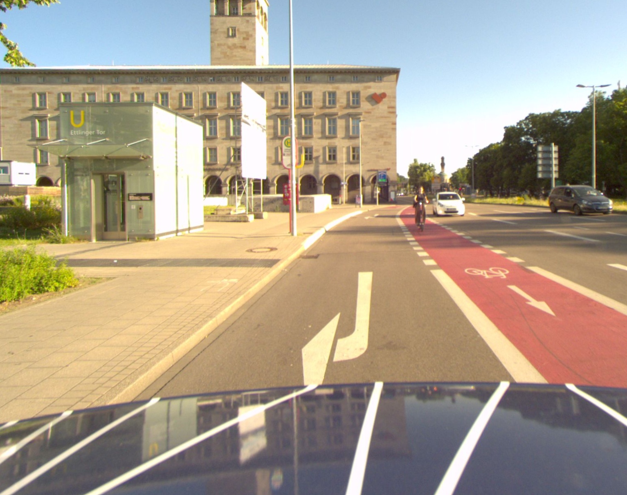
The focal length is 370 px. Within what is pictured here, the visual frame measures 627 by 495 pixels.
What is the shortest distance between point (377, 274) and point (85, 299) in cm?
493

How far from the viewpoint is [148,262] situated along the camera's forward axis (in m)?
9.61

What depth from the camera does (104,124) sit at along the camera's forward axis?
478 inches

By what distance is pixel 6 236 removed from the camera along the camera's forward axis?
48.6ft

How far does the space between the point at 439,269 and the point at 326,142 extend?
49760 millimetres

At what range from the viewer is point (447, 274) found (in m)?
7.36

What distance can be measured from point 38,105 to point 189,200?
61416 mm

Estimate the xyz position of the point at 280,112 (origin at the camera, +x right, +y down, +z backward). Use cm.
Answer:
(-449, -2016, -5511)

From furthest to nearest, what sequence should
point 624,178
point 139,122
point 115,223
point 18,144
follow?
point 18,144, point 624,178, point 115,223, point 139,122

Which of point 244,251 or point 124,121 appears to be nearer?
point 244,251

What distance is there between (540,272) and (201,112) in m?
58.1

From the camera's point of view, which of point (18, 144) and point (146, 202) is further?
point (18, 144)

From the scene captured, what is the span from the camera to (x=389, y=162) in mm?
53683

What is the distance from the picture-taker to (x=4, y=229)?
1586cm

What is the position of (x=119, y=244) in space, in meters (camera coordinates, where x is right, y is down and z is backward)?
(-5.82, -0.19, -12.96)

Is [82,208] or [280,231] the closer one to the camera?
[82,208]

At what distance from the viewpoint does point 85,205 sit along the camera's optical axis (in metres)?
12.7

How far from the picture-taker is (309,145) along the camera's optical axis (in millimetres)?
55276

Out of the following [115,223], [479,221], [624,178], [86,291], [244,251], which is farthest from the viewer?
[624,178]

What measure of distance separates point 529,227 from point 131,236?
47.9 ft

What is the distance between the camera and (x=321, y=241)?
13276mm

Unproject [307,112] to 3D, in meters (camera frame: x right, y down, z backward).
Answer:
(-0.53, -20.05, -54.31)

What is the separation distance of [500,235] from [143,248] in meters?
11.4
